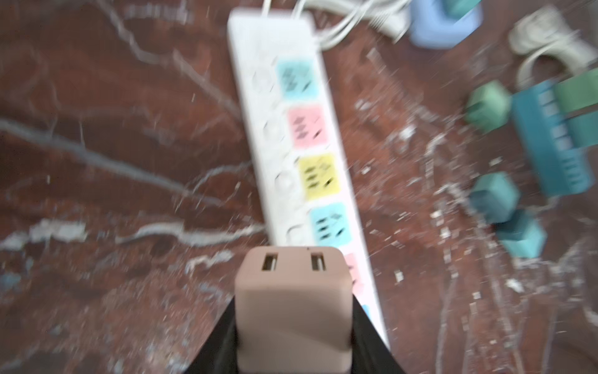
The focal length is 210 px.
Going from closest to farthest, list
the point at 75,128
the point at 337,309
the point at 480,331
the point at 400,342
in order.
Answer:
the point at 337,309 < the point at 75,128 < the point at 400,342 < the point at 480,331

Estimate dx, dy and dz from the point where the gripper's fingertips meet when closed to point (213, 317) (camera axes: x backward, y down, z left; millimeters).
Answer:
(-78, 50, 69)

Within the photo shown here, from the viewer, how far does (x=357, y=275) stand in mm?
182

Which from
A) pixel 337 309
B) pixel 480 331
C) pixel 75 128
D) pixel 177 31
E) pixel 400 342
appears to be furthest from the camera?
pixel 480 331

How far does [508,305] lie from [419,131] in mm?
242

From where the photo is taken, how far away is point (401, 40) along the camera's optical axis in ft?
0.913

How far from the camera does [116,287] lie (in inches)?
6.17

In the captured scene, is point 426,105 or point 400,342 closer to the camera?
point 400,342

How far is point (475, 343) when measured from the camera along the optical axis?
0.813 ft

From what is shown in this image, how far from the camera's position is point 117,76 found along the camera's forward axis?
0.175m

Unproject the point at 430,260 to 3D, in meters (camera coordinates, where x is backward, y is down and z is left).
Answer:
(-0.245, 0.081, -0.155)

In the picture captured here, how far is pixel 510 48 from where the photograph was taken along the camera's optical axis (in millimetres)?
350

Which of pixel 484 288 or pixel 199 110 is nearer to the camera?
pixel 199 110

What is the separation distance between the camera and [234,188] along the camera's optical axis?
7.50 inches

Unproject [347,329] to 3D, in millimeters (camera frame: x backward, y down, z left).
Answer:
(-69, 44, -16)

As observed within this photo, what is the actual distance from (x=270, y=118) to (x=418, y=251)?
213 mm

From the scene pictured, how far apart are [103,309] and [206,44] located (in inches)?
8.80

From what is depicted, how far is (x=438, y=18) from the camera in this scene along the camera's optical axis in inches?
10.20

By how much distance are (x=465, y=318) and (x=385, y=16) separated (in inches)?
13.74

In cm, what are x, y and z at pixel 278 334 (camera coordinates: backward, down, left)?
(-6.9, 4.6, 0.6)

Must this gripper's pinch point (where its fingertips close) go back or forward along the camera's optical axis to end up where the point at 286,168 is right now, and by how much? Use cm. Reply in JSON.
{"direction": "forward", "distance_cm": 8.2}

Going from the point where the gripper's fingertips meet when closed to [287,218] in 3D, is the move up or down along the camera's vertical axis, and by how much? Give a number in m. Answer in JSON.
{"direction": "up", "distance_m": 0.027}

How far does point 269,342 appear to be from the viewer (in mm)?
70

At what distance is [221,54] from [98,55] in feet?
0.319

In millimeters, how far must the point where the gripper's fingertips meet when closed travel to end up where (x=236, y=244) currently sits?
105

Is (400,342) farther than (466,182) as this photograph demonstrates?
No

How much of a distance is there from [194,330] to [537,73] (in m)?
0.609
